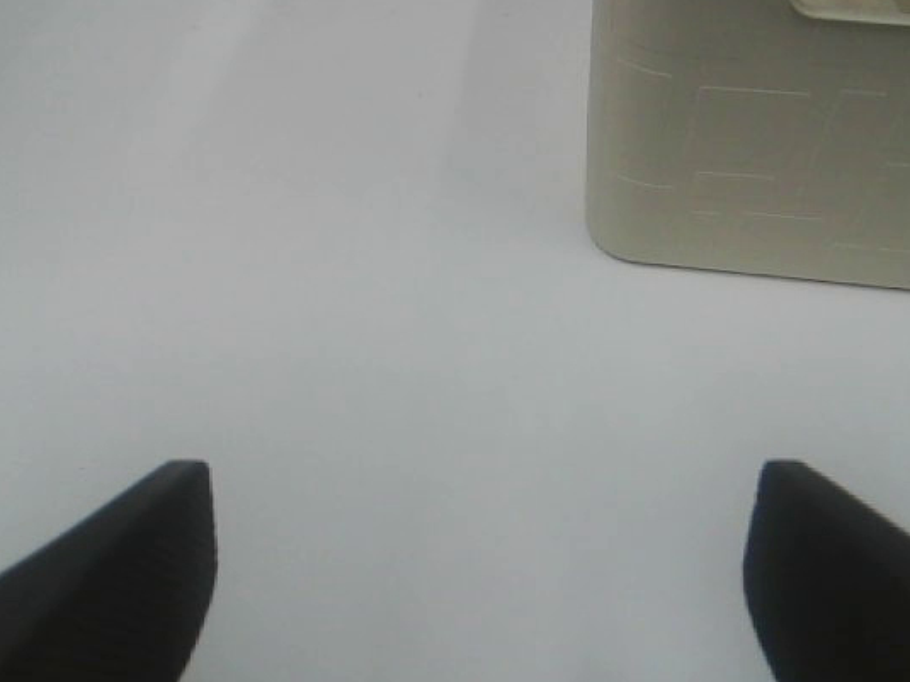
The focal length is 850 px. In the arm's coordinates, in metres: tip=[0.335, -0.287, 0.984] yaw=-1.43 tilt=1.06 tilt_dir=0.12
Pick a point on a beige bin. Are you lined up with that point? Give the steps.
Beige bin: pixel (805, 130)
Spot straight below the gripper: below the picture
Gap right in the picture ≈ 0.148 m
Gap up in the picture ≈ 0.238 m
Picture right, in the arm's axes = (cos(yaw), sin(yaw)) = (cos(-1.43), sin(-1.43)) = (0.140, -0.990)
Picture up, in the arm's axes = (-sin(yaw), cos(yaw)) = (0.990, 0.140)
Move = gap right · picture right + gap up · picture up = 0.148 · (0.140, -0.990) + 0.238 · (0.990, 0.140) = (0.256, -0.113) m
New position = tip + move = (0.335, -0.287) + (0.256, -0.113) = (0.591, -0.400) m
Length of the move = √(0.256² + (-0.113)²) = 0.280 m
Lined up (within 0.02 m)? 0.280 ≥ 0.02, so no
